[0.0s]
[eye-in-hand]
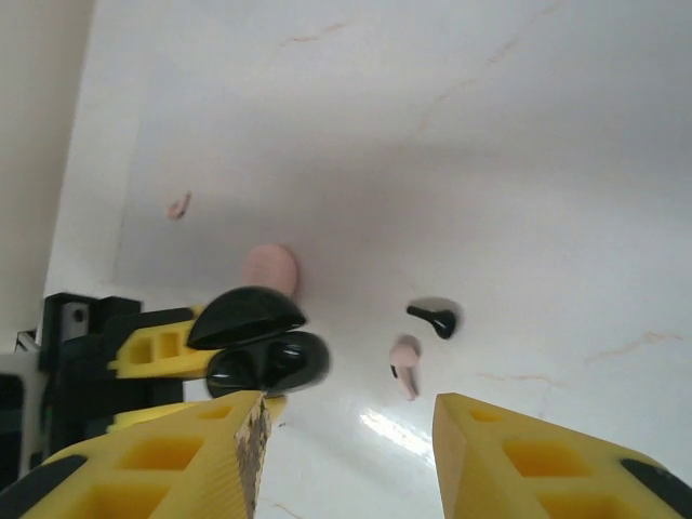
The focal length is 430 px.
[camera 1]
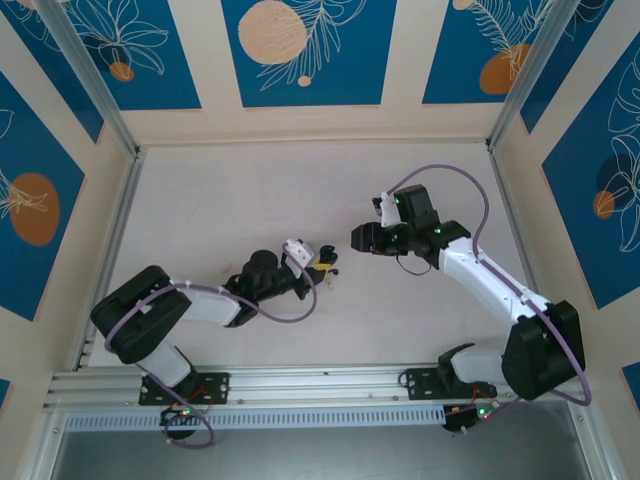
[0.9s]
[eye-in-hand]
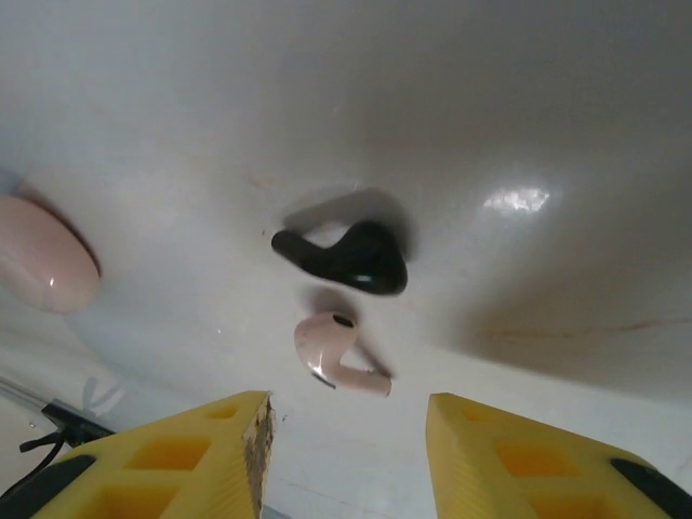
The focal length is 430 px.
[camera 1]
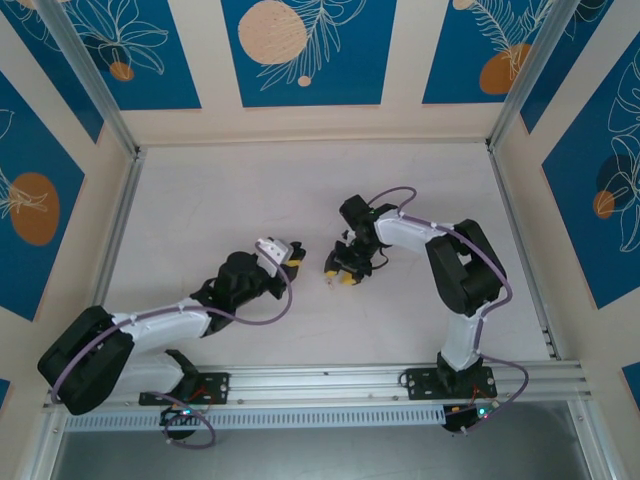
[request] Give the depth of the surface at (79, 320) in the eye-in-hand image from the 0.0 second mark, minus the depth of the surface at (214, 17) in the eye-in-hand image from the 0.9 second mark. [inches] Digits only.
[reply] 4.8
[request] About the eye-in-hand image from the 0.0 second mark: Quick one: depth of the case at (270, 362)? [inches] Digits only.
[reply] 6.1
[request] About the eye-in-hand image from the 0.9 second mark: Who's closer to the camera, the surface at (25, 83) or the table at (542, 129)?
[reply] table at (542, 129)
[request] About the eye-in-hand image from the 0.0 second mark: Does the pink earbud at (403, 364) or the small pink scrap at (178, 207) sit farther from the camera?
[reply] small pink scrap
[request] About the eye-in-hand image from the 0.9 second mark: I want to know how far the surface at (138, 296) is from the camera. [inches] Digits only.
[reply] 6.4
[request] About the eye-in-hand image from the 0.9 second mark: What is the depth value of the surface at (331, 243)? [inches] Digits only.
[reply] 3.8
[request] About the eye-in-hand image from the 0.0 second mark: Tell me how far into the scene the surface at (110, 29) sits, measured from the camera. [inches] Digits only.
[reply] 21.2
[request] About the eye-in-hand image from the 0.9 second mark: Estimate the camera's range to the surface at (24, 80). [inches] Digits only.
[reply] 4.2
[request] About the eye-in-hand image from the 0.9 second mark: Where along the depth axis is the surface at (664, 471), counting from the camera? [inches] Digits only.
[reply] 3.7
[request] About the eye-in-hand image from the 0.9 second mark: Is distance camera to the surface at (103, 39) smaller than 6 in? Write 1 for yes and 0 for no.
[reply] 1
